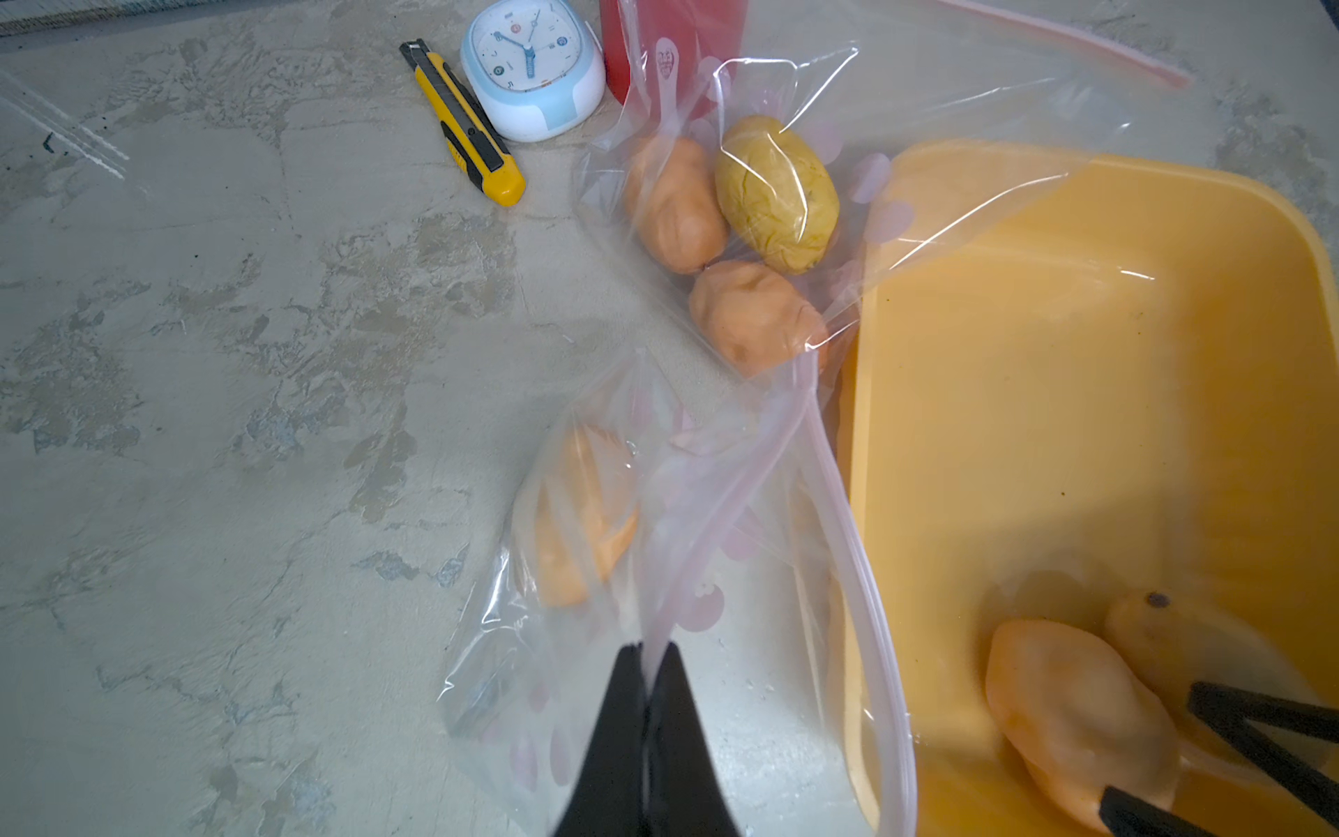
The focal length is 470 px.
Euclidean the yellow plastic tray at (1090, 434)–the rough yellow potato at (774, 184) - 264 millimeters.
the rough yellow potato at (774, 184) real-world length - 82 millimeters.
depth of the rough yellow potato at (774, 184) - 255 millimeters.
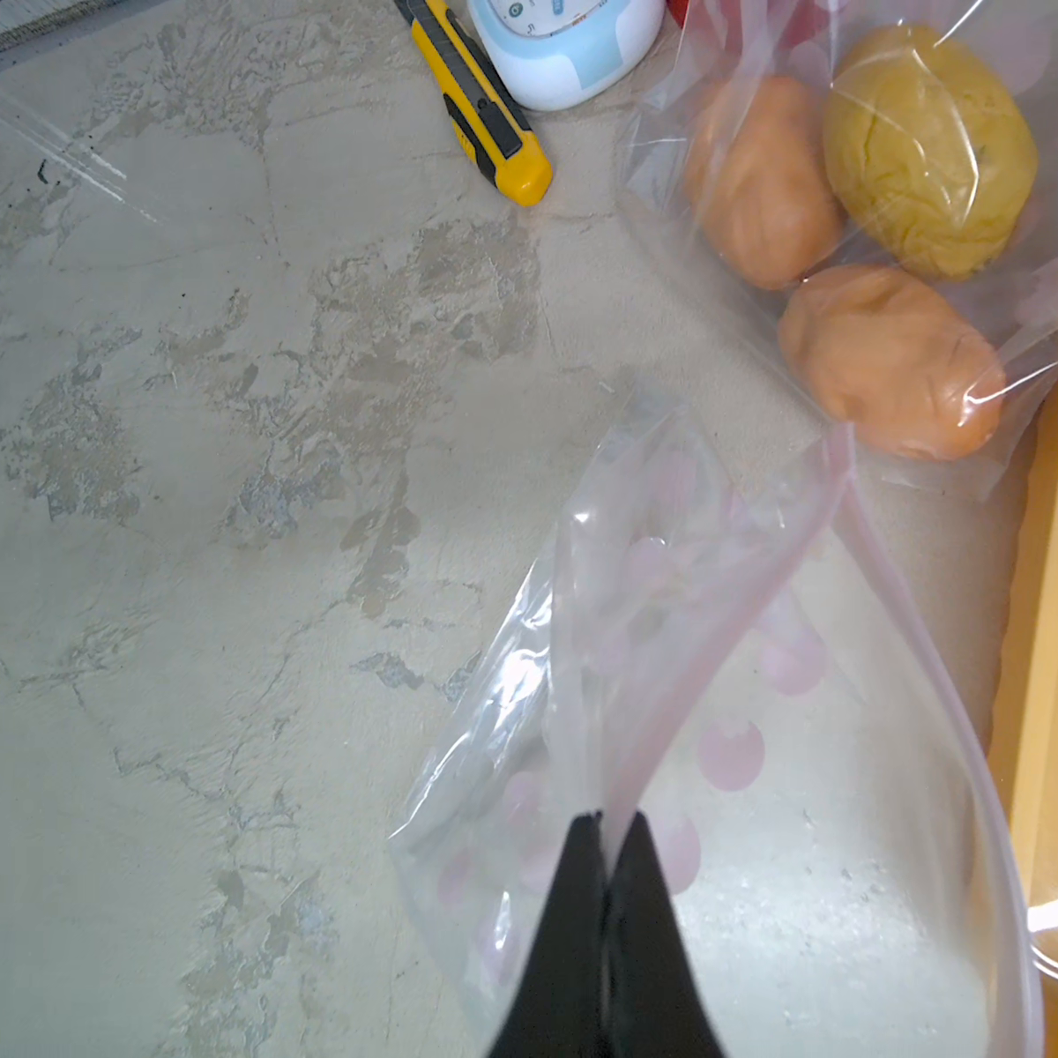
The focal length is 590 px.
depth of the rough yellow potato at (927, 134) - 198 millimeters.
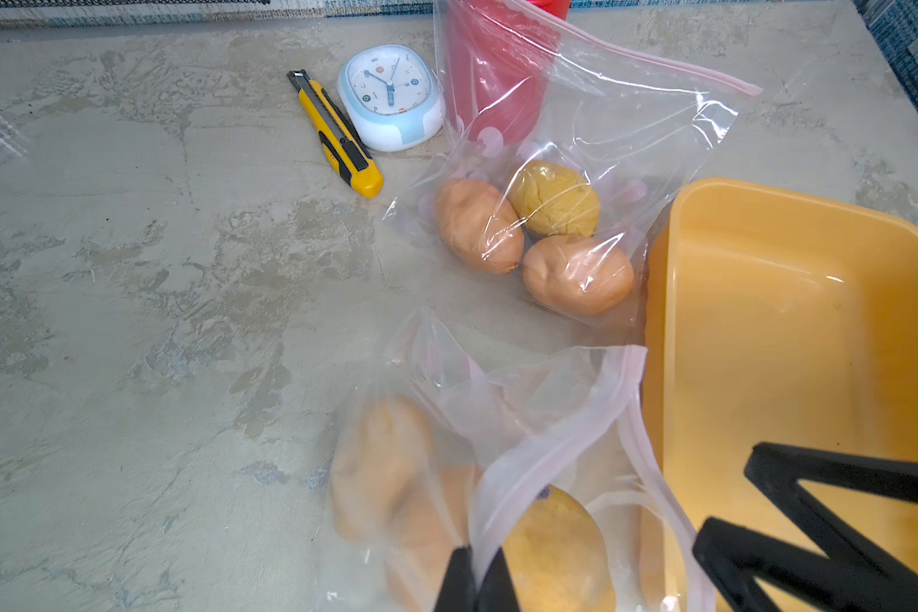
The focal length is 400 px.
depth of the rough yellow potato at (552, 196) - 333 millimeters.
